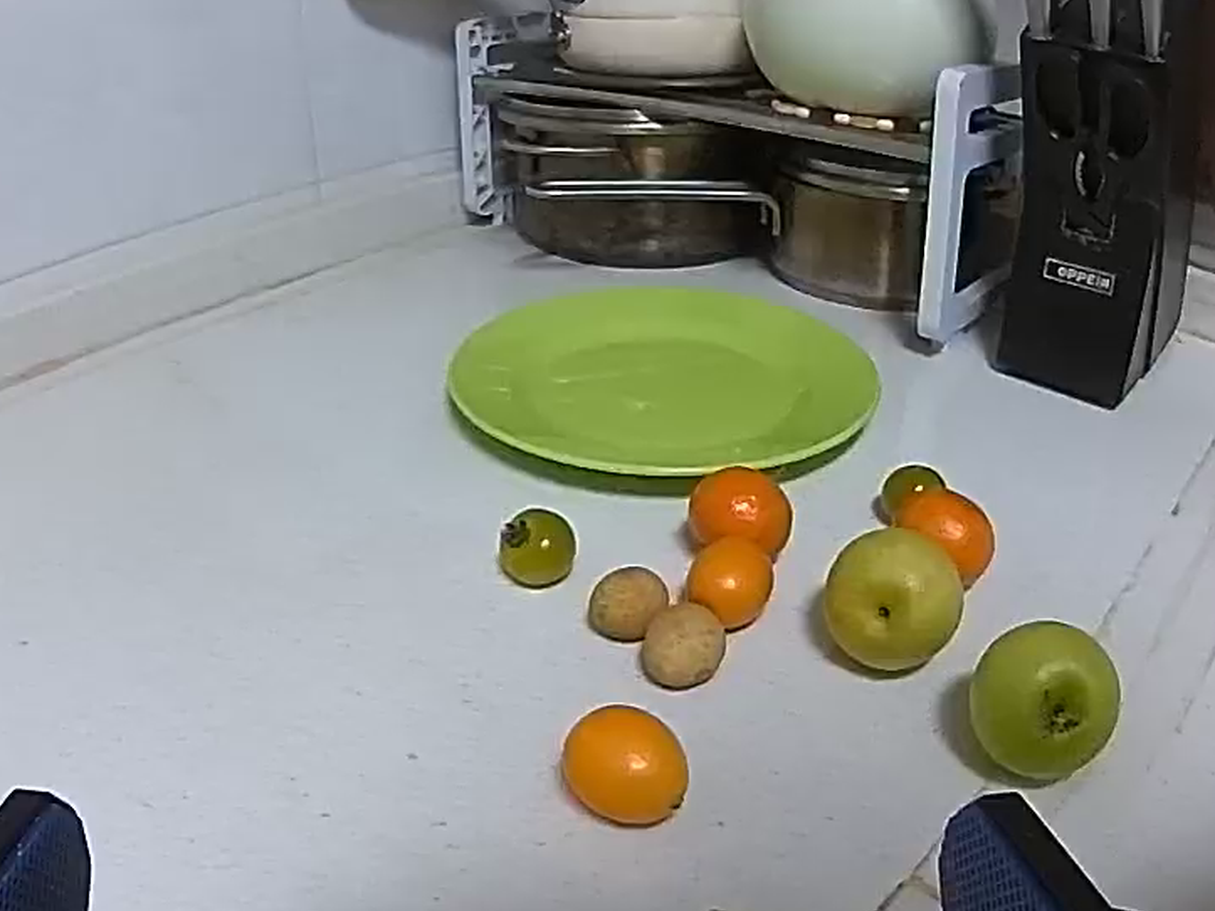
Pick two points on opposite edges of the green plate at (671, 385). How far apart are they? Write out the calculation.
Physical size ≈ 22.2 cm
Edge pixels: (449, 382), (878, 382)
Size in the image = 878 − 449 = 429 px
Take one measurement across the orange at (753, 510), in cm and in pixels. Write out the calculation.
Physical size ≈ 4.0 cm
Edge pixels: (689, 498), (790, 518)
Size in the image = √((790 − 689)² + (518 − 498)²) = 103 px
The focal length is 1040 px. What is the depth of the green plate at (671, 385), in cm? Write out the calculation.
Depth = focal length × physical size / size in the image = 1040 × 22.2 / 429 = 53.8 cm
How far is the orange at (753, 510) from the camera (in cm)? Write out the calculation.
Depth = focal length × physical size / size in the image = 1040 × 4.0 / 103 = 40.4 cm
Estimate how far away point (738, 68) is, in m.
0.649
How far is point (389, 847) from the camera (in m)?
0.296
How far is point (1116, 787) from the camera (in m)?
0.291
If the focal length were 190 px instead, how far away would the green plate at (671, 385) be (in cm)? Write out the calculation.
Depth = focal length × physical size / size in the image = 190 × 22.2 / 429 = 9.8 cm
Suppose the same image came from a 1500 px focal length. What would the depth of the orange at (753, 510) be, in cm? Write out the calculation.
Depth = focal length × physical size / size in the image = 1500 × 4.0 / 103 = 58.3 cm
